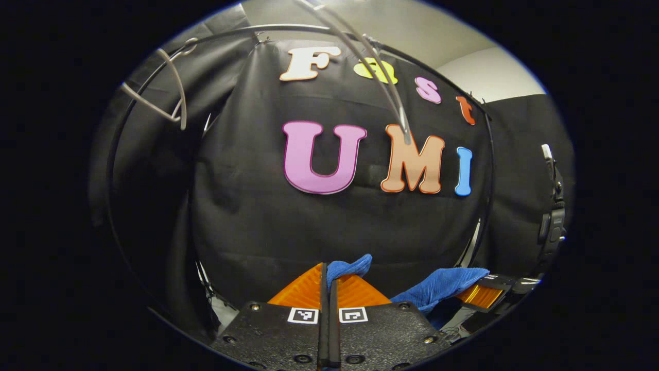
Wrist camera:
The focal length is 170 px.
The camera is separated from the black cloth wall near x=309, y=226 by 0.562 metres.
As the crow flies, the spot at x=447, y=241 to the spot at x=253, y=85 is 1.173 metres.
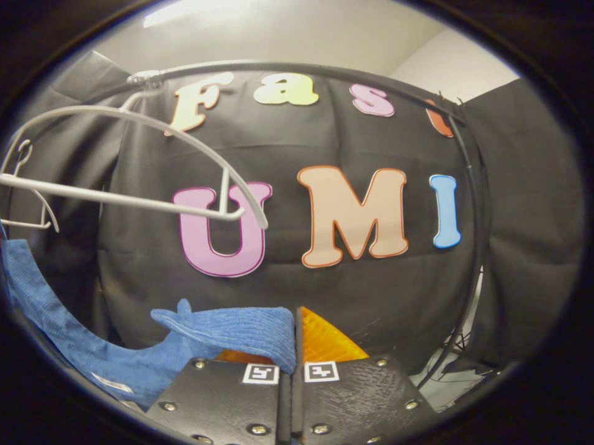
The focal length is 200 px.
The camera is separated from the spot at x=310, y=203 by 0.529 metres.
As the crow flies, the spot at x=270, y=191 to the spot at x=310, y=256 is 0.225 metres.
